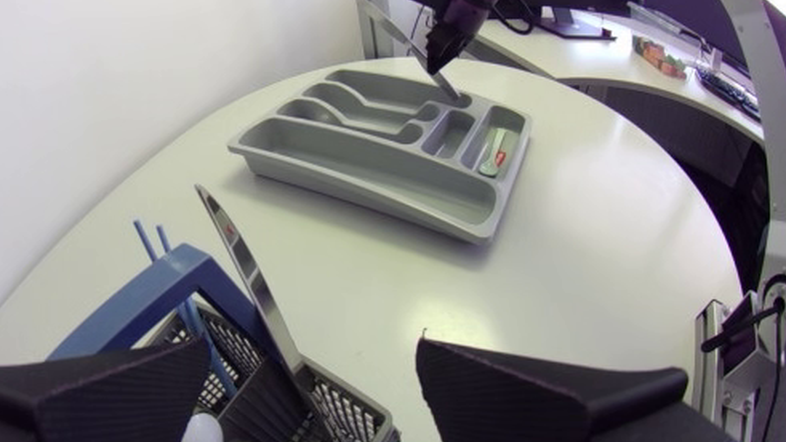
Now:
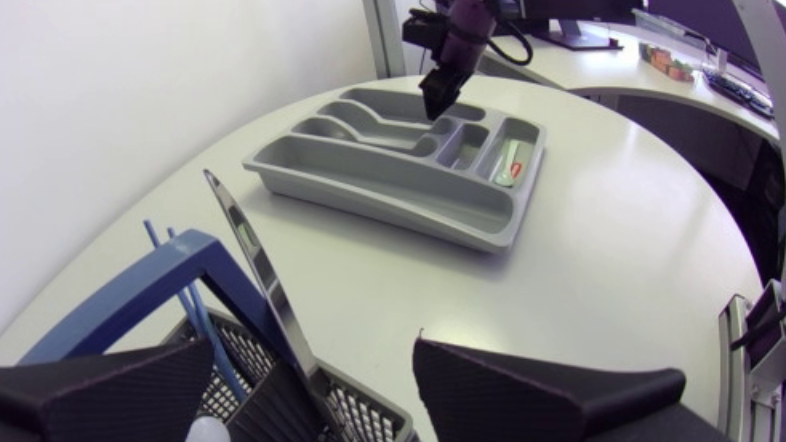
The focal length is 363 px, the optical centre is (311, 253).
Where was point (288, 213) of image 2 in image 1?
[272, 196]
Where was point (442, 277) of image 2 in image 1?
[424, 266]
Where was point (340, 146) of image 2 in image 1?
[325, 130]
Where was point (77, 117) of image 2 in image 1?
[61, 99]
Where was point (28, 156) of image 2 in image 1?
[11, 140]
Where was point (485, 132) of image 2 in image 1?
[471, 119]
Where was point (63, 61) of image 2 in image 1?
[46, 43]
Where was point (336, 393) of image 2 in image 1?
[321, 387]
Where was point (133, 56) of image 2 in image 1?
[118, 36]
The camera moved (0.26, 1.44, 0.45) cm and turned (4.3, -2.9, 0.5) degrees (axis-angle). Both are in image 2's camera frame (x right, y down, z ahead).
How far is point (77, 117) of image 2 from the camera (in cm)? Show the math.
Same point in image 1: (61, 99)
Lens distortion: too large to triangulate
Estimated depth ≈ 49.6 cm
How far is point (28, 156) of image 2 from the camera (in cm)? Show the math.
Same point in image 1: (11, 140)
Lens distortion: too large to triangulate
Estimated depth ≈ 44.5 cm
